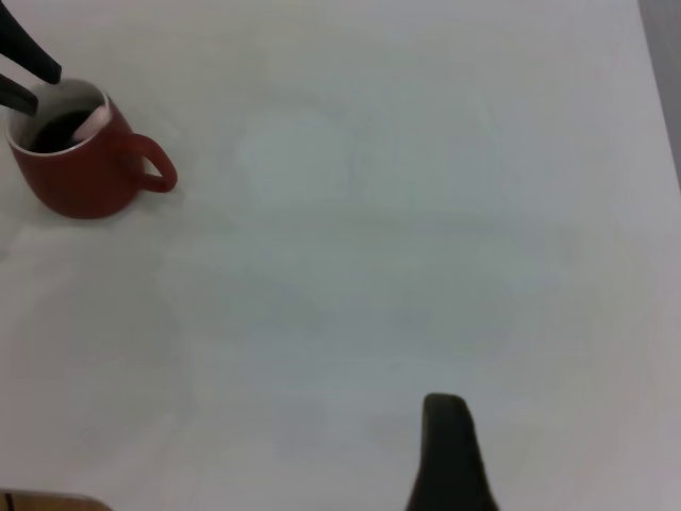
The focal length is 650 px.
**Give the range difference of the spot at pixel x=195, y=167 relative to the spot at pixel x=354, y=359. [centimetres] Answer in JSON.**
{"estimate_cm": 9.1}

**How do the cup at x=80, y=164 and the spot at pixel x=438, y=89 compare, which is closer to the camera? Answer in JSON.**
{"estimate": "cup at x=80, y=164"}

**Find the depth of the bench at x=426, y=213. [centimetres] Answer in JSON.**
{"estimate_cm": 57.6}

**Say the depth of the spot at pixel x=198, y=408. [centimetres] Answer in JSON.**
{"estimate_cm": 48.9}

